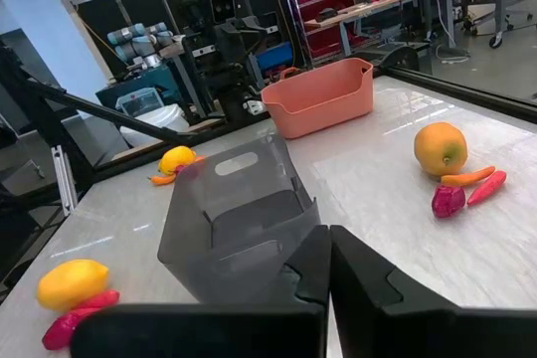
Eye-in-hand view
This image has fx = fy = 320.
1. Exercise: find the lateral displacement from the fingertips to the grey basket at (243, 217). (Unit: centimeters)
8.7 cm left to line up with the grey basket at (243, 217).
2. Do you know how far the fingertips are from the orange-yellow fruit at (440, 139)? (Unit: centimeters)
Looks like 28.6 cm.
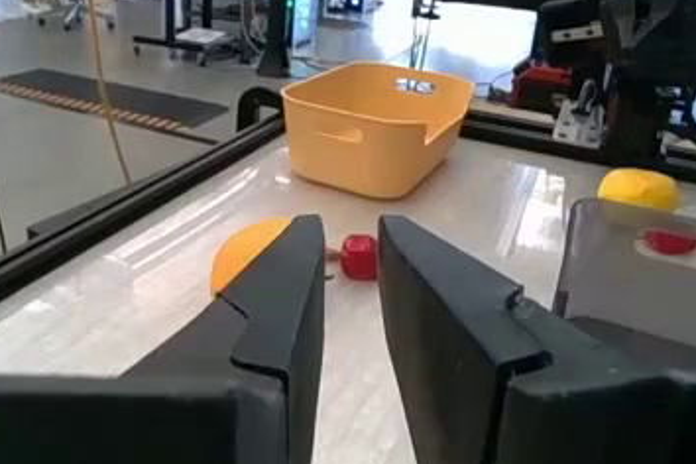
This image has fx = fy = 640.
3. Do you know how far the fingertips are from the yellow basket at (345, 124)? (Unit: centimeters)
Looks like 44.8 cm.
